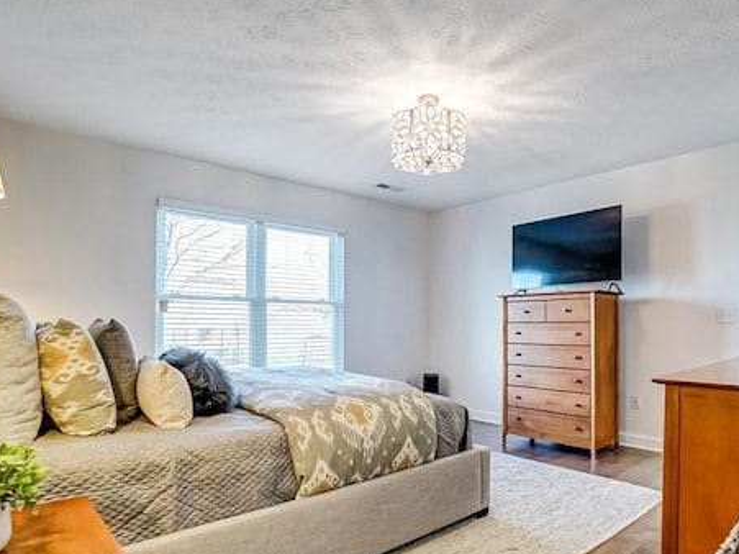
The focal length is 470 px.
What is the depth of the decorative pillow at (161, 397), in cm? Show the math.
Edge pixels: (164, 361), (164, 428)
Actual size ≈ 27.1 cm
Apparent size = 428 - 361 = 67 px
Depth = focal length × actual size / apparent size = 470 × 27.1 / 67 = 190.1 cm
